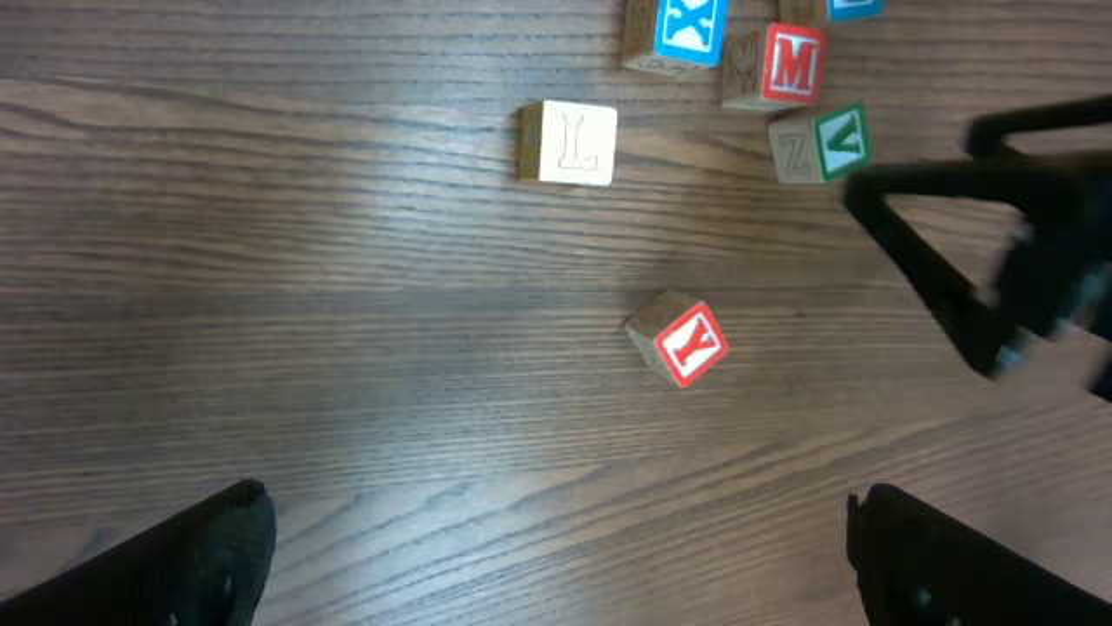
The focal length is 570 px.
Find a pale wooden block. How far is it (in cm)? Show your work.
Pixel: (673, 33)
Opposite edges: (624, 38), (721, 38)
Size in pixels = 721 - 624 = 97 px
True size ≈ 3.9 cm
Distance from the camera = focal length * true size / size in pixels = 570 * 3.9 / 97 = 22.9 cm
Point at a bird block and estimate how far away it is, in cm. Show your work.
Pixel: (673, 329)
Opposite edges: (651, 301), (705, 371)
Size in pixels = sqrt((705 - 651)^2 + (371 - 301)^2) = 88 px
True size ≈ 4.1 cm
Distance from the camera = focal length * true size / size in pixels = 570 * 4.1 / 88 = 26.6 cm
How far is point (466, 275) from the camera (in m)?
0.242
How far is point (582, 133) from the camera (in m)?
0.214
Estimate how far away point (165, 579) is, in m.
0.070
